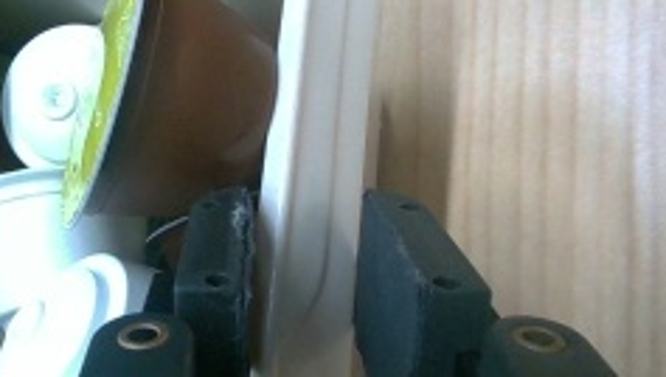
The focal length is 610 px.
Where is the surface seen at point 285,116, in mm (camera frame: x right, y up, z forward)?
(-8, 11, 97)

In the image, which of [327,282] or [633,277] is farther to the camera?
[633,277]

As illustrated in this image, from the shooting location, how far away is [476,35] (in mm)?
167

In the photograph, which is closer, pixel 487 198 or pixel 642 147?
pixel 642 147

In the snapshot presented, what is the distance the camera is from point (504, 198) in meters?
0.146

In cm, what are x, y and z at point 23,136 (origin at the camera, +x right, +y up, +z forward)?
(-6.8, 1.2, 12.8)

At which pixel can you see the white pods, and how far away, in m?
[46, 97], 0.125 m

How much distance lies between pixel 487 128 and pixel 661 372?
0.220 feet

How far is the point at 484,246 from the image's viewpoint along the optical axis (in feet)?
0.479

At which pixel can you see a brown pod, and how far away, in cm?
[195, 97], 8.8 cm

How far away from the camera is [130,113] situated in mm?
82

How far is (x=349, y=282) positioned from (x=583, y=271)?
0.054m

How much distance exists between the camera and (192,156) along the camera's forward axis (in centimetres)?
9.1

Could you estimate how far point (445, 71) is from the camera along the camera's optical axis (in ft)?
0.565

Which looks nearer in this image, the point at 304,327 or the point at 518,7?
the point at 304,327

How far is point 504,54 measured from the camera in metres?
0.158

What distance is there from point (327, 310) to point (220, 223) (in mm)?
22

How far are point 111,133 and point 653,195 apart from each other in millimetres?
98

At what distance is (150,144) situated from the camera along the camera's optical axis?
0.282ft
